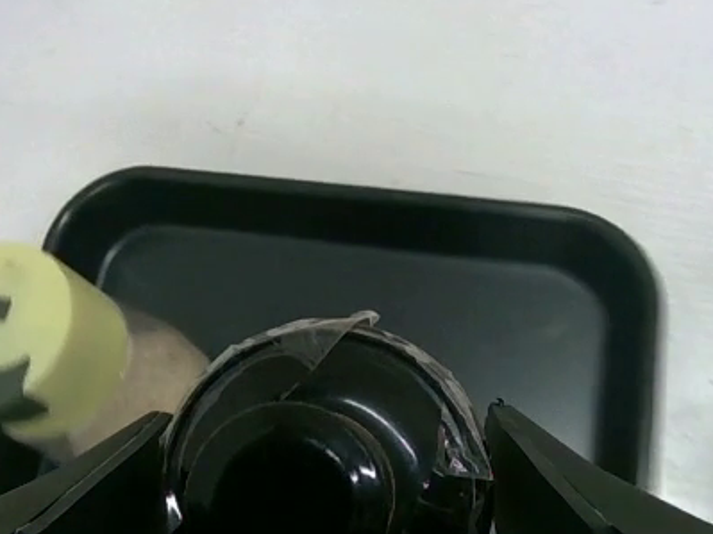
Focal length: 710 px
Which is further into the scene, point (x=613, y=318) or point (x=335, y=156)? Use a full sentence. Of point (x=613, y=318) and point (x=335, y=156), the one farther from the camera is point (x=335, y=156).
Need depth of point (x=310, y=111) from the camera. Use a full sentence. The distance from the camera to point (x=310, y=111) is 325 millimeters.
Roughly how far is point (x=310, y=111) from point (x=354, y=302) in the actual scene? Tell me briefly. Straight-line distance, point (x=310, y=111) to point (x=354, y=302): 96 millimeters.
